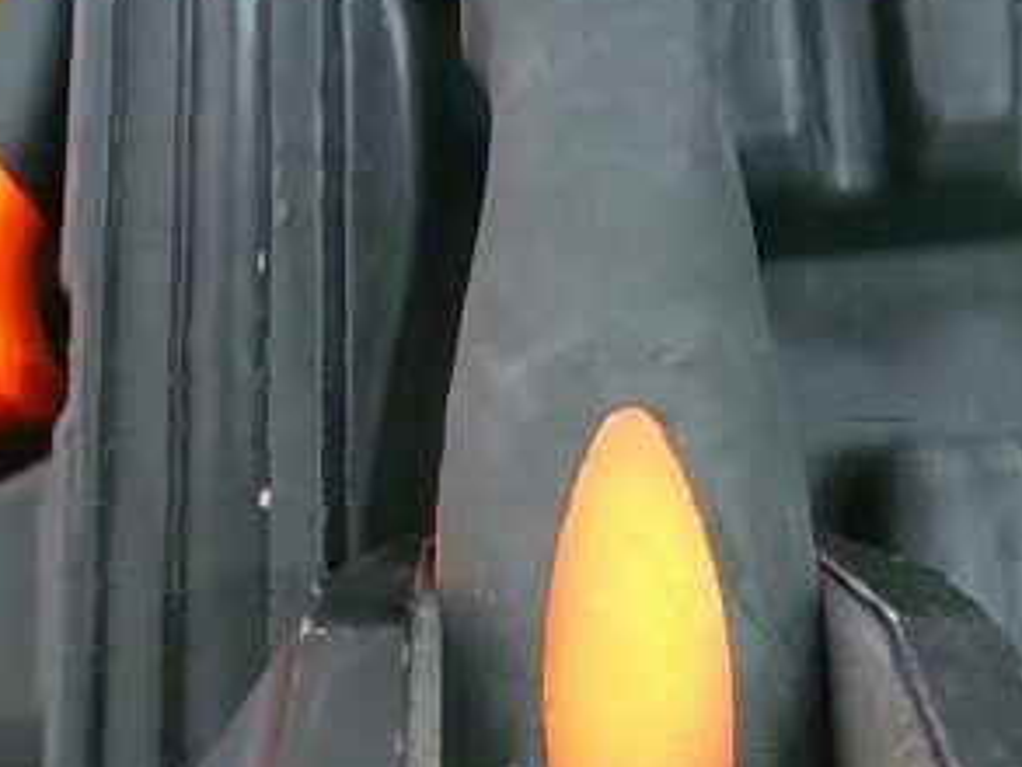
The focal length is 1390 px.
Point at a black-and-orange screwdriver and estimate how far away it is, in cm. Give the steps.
Pixel: (626, 576)
Edges: (448, 453), (794, 445)
Apparent size = sqrt((794 - 448)^2 + (453 - 445)^2) = 346 px
Actual size: about 2.0 cm
Depth = focal length * actual size / apparent size = 1390 * 2.0 / 346 = 8.0 cm
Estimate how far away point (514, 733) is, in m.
0.075
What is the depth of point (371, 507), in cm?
10.5
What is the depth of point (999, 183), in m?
0.109
